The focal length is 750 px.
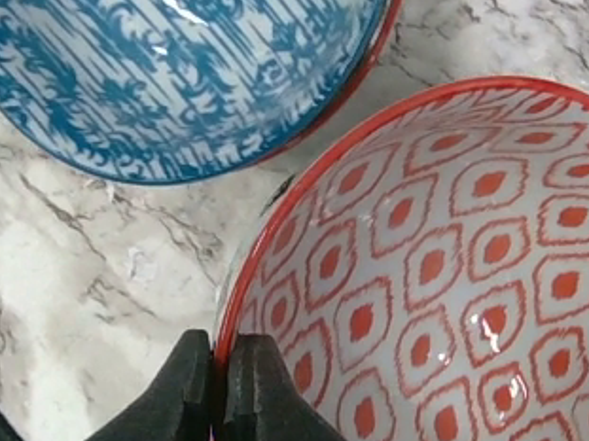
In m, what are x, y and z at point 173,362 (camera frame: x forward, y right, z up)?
(0.122, -0.020, -0.024)

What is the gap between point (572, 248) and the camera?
0.587ft

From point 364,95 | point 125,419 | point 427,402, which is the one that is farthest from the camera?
point 364,95

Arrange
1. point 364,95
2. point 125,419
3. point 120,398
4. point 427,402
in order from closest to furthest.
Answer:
point 125,419, point 427,402, point 364,95, point 120,398

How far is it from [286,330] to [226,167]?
0.039 metres

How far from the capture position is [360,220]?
0.546ft

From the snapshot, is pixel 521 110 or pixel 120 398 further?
pixel 120 398

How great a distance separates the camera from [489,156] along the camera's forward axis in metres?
0.168

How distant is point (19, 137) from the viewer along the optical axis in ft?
0.919

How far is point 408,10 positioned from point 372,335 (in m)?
0.114

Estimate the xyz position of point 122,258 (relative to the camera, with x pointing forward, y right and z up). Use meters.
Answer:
(0.271, -0.063, -0.014)

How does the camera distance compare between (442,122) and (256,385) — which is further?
(442,122)

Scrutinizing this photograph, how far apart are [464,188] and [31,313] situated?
0.185 metres

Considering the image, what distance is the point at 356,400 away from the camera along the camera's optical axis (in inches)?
6.84

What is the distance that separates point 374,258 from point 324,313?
17mm

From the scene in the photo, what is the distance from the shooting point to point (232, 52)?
0.210 meters

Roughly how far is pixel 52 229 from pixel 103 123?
0.098 meters

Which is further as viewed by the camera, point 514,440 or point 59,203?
point 59,203

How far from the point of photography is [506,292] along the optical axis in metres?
0.182

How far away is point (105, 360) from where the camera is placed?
0.275 meters

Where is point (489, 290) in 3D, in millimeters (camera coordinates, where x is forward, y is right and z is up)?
(181, 47, -17)

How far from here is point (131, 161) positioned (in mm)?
182

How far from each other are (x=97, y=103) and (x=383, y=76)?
0.092 metres
